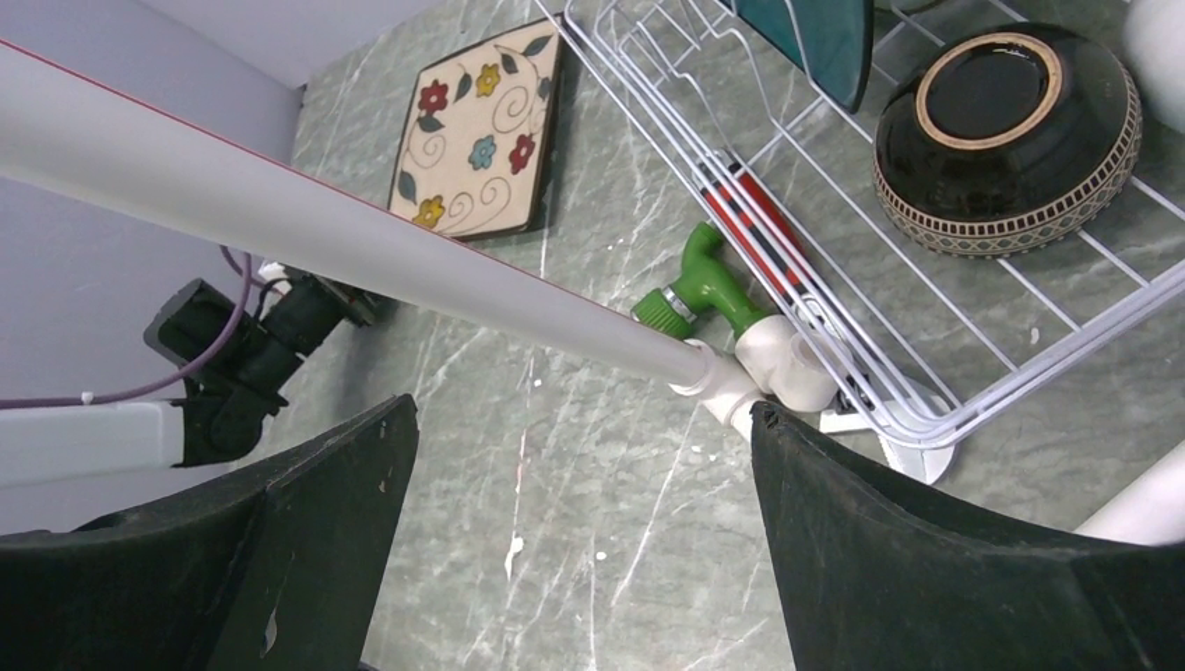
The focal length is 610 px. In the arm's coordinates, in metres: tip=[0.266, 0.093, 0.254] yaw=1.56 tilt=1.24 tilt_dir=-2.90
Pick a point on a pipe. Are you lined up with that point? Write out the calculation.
Pipe: at (97, 147)
Where the gripper would land, going straight down: (854, 467)
Error right in the picture ≈ -0.056 m
Error up in the picture ≈ 0.047 m
Picture right, in the arm's axes = (cos(yaw), sin(yaw)) = (cos(1.56), sin(1.56)) = (0.011, 1.000)
Picture up, in the arm's axes = (-sin(yaw), cos(yaw)) = (-1.000, 0.011)
Move = error right × picture right + error up × picture up = -0.056 × (0.011, 1.000) + 0.047 × (-1.000, 0.011) = (-0.048, -0.055) m
Goal = tip + move = (0.266, 0.093) + (-0.048, -0.055) = (0.218, 0.038) m
Distance to move = √((-0.048)² + (-0.055)²) = 0.073 m
Lined up (within 0.02 m)? 0.073 ≥ 0.02, so no
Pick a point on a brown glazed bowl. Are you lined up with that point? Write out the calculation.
Brown glazed bowl: at (1009, 126)
Where the gripper would land, going straight down: (854, 467)
Error right in the picture ≈ 0.101 m
Error up in the picture ≈ 0.127 m
Picture right, in the arm's axes = (cos(yaw), sin(yaw)) = (cos(1.56), sin(1.56)) = (0.011, 1.000)
Picture up, in the arm's axes = (-sin(yaw), cos(yaw)) = (-1.000, 0.011)
Move = error right × picture right + error up × picture up = 0.101 × (0.011, 1.000) + 0.127 × (-1.000, 0.011) = (-0.126, 0.102) m
Goal = tip + move = (0.266, 0.093) + (-0.126, 0.102) = (0.140, 0.195) m
Distance to move = √((-0.126)² + 0.102²) = 0.162 m
Lined up (within 0.02 m)? 0.162 ≥ 0.02, so no
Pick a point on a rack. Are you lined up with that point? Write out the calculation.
Rack: at (647, 45)
Where the gripper would land, going straight down: (854, 467)
Error right in the picture ≈ -0.121 m
Error up in the picture ≈ 0.343 m
Picture right, in the arm's axes = (cos(yaw), sin(yaw)) = (cos(1.56), sin(1.56)) = (0.011, 1.000)
Picture up, in the arm's axes = (-sin(yaw), cos(yaw)) = (-1.000, 0.011)
Move = error right × picture right + error up × picture up = -0.121 × (0.011, 1.000) + 0.343 × (-1.000, 0.011) = (-0.344, -0.117) m
Goal = tip + move = (0.266, 0.093) + (-0.344, -0.117) = (-0.078, -0.024) m
Distance to move = √((-0.344)² + (-0.117)²) = 0.363 m
Lined up (within 0.02 m)? 0.363 ≥ 0.02, so no
